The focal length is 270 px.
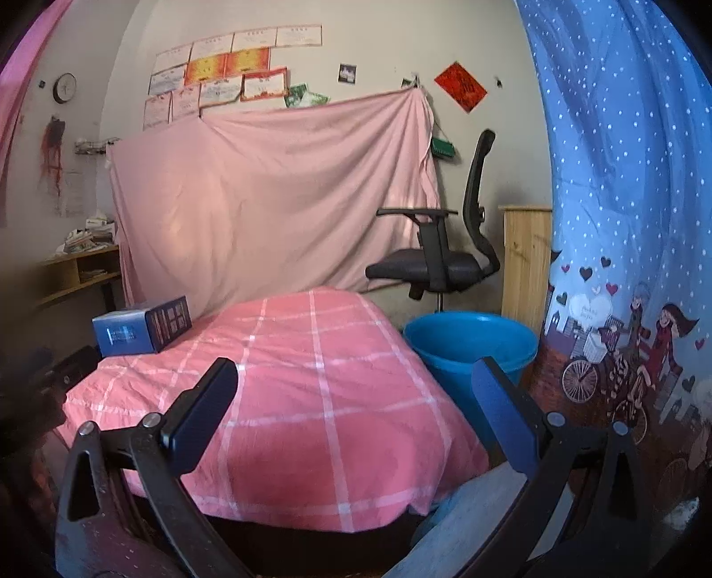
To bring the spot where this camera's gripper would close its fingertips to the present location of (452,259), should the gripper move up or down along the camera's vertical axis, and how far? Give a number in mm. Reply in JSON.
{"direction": "up", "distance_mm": 129}

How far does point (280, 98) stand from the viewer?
1237mm

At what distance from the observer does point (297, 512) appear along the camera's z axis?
0.165m

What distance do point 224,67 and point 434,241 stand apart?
157.2cm

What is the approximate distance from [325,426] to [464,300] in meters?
1.617

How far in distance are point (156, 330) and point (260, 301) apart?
259 mm

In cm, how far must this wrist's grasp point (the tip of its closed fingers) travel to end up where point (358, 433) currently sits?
14.1

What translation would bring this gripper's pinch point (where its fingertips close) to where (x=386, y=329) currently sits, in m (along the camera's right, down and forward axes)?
(0.057, 0.038, 0.300)

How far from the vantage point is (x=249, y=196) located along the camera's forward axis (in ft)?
4.292

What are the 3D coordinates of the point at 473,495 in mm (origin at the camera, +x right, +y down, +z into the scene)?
(113, 197, 175)

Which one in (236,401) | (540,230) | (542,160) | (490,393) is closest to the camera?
(490,393)

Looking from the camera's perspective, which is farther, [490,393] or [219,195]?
[219,195]

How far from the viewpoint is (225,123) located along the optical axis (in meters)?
1.197

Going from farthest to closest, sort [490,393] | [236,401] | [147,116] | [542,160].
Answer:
1. [542,160]
2. [147,116]
3. [236,401]
4. [490,393]

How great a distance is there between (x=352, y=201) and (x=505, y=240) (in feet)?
2.700

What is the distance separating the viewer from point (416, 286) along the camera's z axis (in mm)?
1129

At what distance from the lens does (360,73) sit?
1278 mm

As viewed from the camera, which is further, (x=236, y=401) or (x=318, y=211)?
(x=318, y=211)

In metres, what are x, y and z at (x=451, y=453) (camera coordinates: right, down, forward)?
(0.094, 0.160, 0.207)

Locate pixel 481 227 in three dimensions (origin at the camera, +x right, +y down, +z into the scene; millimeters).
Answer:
(846, -357, 1594)

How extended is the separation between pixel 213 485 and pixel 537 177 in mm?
2344

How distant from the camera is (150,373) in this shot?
0.310 meters

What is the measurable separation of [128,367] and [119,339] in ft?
0.231

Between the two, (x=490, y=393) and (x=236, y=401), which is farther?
(x=236, y=401)

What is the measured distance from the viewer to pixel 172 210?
1213 mm

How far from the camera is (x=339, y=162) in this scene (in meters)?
1.343

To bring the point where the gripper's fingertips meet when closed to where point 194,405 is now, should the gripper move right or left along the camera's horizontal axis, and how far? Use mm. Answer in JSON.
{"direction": "left", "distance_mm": 52}
